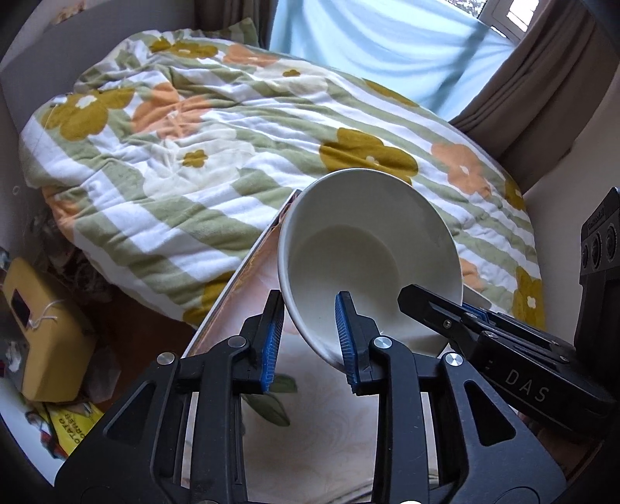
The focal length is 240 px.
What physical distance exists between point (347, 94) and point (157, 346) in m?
1.201

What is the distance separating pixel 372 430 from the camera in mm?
159

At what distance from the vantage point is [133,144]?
1.498 feet

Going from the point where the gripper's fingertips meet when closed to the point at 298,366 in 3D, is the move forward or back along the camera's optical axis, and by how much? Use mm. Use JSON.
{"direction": "forward", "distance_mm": 48}

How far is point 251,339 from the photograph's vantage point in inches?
3.22

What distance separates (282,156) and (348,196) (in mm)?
452

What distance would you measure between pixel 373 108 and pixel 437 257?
2.584 feet

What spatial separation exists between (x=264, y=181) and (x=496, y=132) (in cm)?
114.3

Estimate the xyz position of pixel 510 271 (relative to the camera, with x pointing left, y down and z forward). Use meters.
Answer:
(-0.650, 0.101, 0.573)

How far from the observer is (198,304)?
0.380 meters

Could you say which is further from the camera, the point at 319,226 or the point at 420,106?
the point at 420,106

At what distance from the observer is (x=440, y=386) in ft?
0.202

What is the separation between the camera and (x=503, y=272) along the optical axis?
22.08 inches

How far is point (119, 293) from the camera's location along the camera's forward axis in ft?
2.587

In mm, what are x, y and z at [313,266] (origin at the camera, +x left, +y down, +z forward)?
(-1, 16, 147)

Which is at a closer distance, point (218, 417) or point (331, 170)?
point (218, 417)

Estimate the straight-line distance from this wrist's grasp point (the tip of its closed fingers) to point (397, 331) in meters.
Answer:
0.069

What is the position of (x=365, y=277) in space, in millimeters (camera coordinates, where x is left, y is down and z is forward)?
(-37, 25, 158)

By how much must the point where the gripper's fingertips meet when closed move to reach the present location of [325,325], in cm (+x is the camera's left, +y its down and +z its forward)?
(-0.9, 1.7, 1.0)

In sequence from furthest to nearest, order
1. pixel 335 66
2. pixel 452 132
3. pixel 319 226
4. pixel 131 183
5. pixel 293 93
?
pixel 335 66
pixel 452 132
pixel 293 93
pixel 131 183
pixel 319 226

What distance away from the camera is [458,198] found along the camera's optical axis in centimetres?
64.7

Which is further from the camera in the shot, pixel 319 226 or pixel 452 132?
pixel 452 132

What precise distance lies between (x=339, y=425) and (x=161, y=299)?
0.397 meters

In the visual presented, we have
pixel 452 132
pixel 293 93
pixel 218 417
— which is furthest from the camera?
pixel 452 132

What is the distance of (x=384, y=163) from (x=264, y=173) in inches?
13.27

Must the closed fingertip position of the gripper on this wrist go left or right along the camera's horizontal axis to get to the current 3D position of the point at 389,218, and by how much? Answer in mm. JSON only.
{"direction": "right", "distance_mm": 52}

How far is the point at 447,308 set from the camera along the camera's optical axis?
122 millimetres
